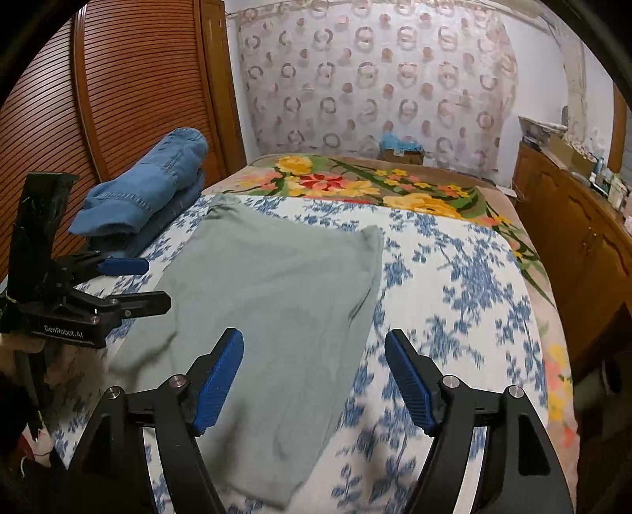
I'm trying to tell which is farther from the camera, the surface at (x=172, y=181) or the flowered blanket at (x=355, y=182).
The flowered blanket at (x=355, y=182)
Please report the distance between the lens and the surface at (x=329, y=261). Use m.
Approximately 0.261 meters
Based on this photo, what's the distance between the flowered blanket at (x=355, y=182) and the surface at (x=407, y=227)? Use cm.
Approximately 75.2 centimeters
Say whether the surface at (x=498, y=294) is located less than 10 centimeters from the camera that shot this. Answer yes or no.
No
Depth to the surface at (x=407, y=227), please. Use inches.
Approximately 11.5 inches
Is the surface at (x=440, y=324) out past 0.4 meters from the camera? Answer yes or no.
No
